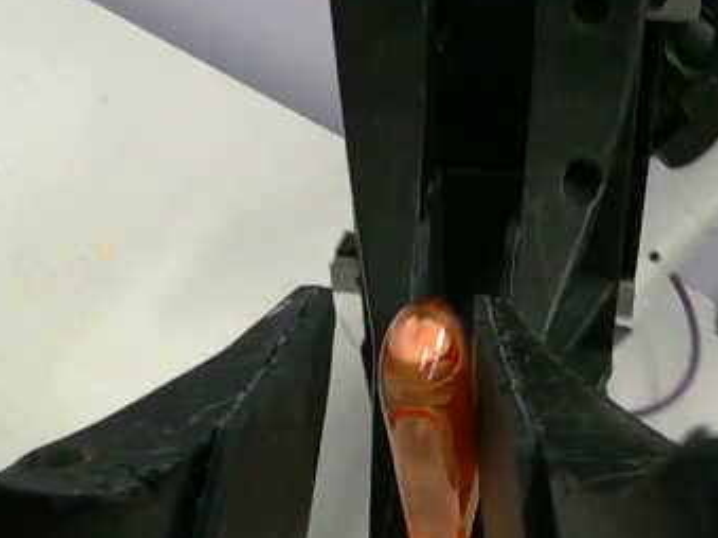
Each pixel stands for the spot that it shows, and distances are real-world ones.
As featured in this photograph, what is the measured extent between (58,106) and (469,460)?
62.0 centimetres

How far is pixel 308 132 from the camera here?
2.568 ft

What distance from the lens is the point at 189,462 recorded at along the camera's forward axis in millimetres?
76

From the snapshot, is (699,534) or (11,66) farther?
(11,66)

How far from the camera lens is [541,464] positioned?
7.4cm

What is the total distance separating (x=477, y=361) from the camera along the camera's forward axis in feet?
0.41

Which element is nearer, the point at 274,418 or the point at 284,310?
the point at 274,418

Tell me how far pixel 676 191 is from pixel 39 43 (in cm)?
53.3

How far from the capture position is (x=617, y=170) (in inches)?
6.73

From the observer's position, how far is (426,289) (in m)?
0.17

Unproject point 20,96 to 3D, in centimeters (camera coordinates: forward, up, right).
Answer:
(66.0, 13.5, -26.2)

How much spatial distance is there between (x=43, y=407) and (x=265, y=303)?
174mm

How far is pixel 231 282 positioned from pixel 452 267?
435 millimetres

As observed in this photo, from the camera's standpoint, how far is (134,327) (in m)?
0.56

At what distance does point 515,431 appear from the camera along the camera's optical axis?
0.283 ft

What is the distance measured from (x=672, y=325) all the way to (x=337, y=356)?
1.245ft

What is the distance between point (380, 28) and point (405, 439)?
8.4cm

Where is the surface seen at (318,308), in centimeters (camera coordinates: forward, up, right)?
(14.5, -0.7, -0.7)

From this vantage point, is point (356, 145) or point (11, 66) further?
point (11, 66)

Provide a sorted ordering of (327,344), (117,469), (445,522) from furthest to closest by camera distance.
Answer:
1. (327,344)
2. (445,522)
3. (117,469)

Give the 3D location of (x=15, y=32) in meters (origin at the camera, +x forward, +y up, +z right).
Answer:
(0.712, 0.199, -0.288)

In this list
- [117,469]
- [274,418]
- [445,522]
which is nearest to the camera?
[117,469]

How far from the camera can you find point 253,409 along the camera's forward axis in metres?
0.09
